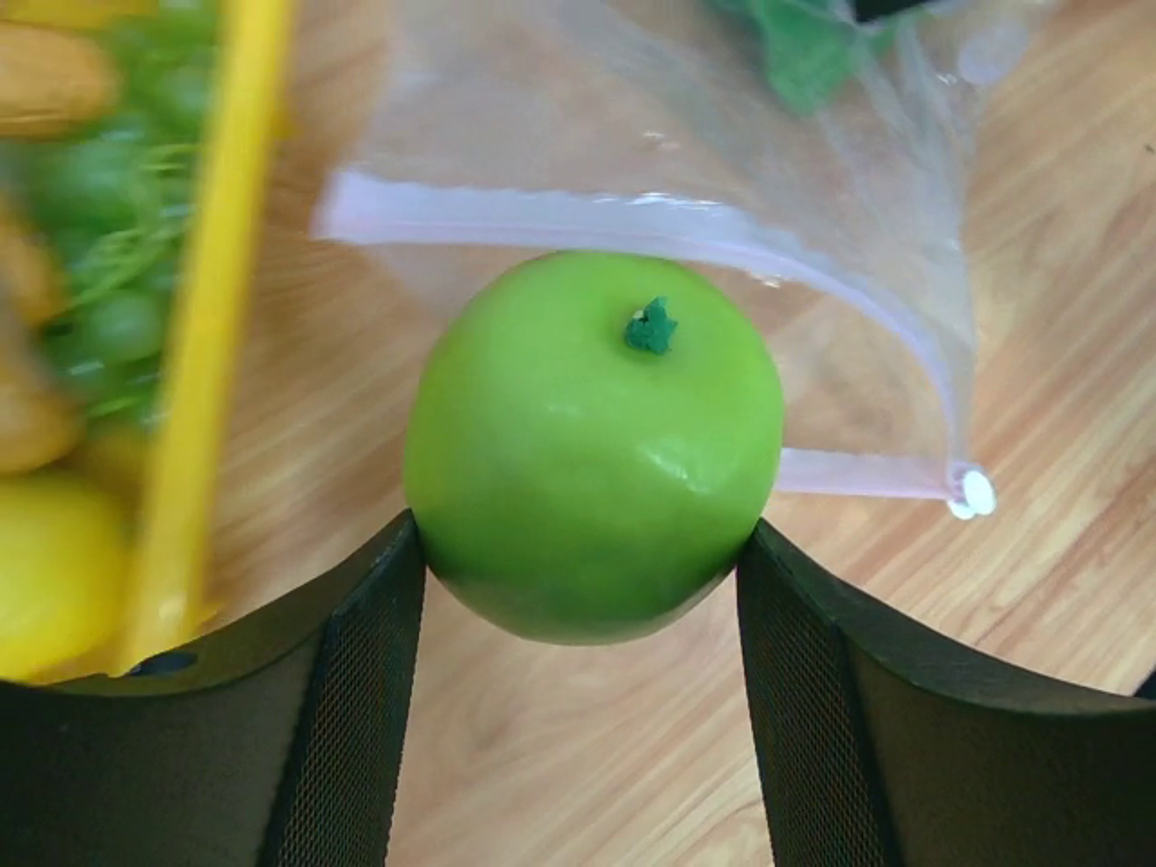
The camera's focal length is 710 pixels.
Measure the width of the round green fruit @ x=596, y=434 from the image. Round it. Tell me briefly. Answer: I'd say 3 inches.
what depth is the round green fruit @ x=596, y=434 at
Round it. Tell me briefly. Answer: That's 4 inches.
